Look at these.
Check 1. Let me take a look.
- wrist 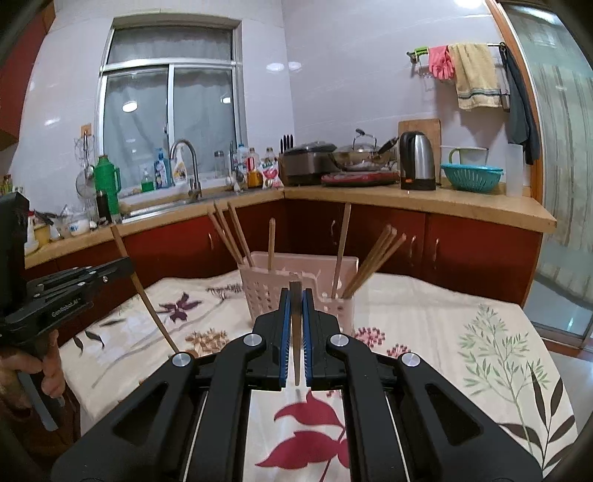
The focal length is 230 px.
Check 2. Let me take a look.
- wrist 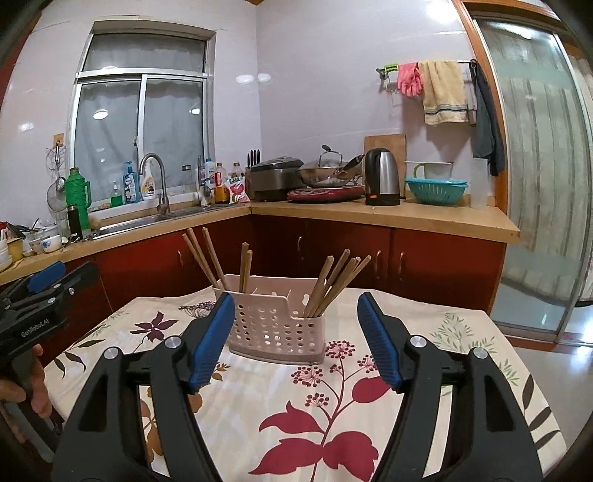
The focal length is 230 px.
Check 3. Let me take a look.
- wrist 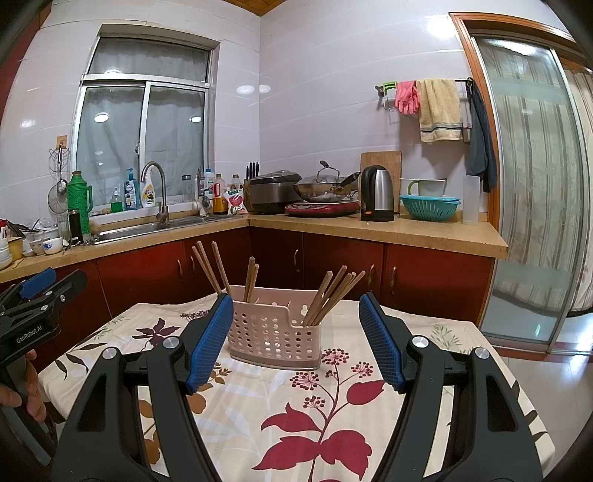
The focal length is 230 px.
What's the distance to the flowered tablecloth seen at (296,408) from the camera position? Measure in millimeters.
294
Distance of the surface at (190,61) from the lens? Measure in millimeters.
1390
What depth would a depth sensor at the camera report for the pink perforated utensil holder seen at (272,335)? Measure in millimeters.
376
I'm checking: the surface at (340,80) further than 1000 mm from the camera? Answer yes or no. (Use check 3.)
Yes
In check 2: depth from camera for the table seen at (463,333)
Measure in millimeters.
360
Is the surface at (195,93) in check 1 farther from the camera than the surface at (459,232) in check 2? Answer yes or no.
Yes
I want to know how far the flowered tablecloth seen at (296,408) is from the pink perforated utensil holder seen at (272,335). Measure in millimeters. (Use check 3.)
137
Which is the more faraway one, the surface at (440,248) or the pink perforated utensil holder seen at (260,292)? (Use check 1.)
surface at (440,248)
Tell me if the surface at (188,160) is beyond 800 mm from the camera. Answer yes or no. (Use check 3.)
Yes
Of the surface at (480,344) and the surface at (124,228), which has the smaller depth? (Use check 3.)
surface at (480,344)
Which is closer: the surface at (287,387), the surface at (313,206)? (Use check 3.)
surface at (287,387)
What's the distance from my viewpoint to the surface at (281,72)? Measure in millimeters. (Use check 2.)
1477
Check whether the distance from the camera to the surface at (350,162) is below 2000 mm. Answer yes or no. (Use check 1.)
Yes
